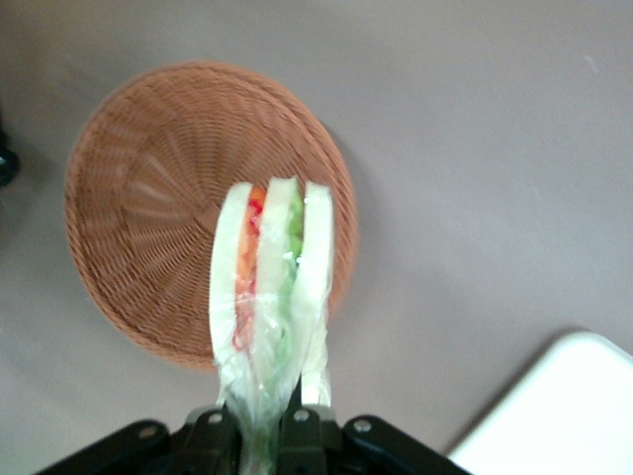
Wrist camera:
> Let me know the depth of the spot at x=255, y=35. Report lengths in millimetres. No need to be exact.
The depth is 377 mm.
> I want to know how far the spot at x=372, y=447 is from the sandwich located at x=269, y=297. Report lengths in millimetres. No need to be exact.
It comes to 68 mm.
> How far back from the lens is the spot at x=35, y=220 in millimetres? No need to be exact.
Somewhere near 451 mm.
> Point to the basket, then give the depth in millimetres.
x=148, y=198, 407 mm
